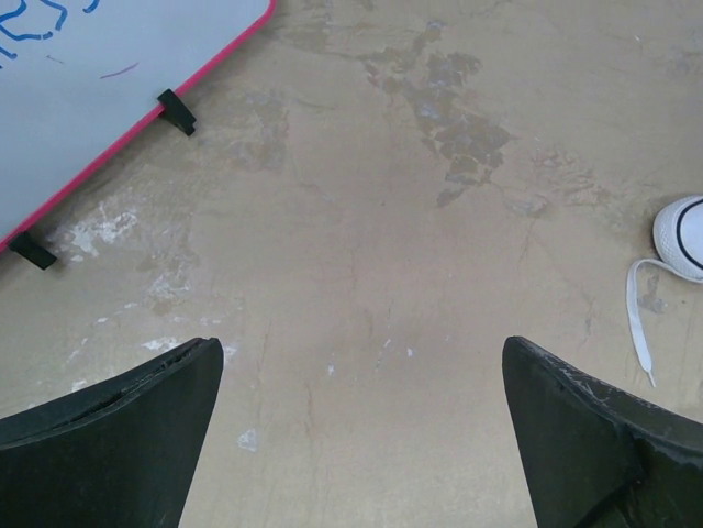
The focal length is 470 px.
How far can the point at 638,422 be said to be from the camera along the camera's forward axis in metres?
0.077

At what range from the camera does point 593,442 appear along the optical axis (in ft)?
0.270

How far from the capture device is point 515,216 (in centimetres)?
46.1

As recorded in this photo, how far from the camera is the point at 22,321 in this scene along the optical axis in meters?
0.370

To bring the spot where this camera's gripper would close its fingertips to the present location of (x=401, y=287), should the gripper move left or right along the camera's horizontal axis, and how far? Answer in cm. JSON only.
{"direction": "right", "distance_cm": 4.3}

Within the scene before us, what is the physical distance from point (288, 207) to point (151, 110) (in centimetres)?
13.2

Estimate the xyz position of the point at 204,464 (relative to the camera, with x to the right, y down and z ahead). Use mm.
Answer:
(-112, 155, 370)

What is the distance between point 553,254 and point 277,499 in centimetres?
33.7

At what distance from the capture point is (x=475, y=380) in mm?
420

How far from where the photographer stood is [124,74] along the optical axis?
0.366 meters

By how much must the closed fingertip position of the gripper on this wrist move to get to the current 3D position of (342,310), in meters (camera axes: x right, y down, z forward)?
(-0.010, 0.014, 0.265)

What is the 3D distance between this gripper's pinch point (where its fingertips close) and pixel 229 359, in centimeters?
26.7

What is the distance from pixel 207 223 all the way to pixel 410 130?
21.0 cm

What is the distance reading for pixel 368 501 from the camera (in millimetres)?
385

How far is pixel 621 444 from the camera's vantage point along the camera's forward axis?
0.239 feet

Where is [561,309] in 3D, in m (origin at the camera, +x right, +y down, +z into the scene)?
(0.207, 0.045, 0.449)

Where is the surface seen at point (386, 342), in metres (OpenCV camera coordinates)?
(0.031, 0.069, 0.414)

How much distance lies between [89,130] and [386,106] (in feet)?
0.833

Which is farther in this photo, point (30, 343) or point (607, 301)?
point (607, 301)

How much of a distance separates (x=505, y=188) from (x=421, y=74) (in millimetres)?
144

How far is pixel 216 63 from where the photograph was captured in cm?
40.9

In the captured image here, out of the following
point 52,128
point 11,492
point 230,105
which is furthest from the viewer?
point 230,105

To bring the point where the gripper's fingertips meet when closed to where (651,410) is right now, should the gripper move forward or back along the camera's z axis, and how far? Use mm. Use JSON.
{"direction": "back", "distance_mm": 64}

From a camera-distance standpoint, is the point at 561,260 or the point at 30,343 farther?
the point at 561,260

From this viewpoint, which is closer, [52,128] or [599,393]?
[599,393]

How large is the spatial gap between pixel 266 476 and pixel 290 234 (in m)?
0.199

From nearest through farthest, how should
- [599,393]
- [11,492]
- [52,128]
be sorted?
[11,492] → [599,393] → [52,128]
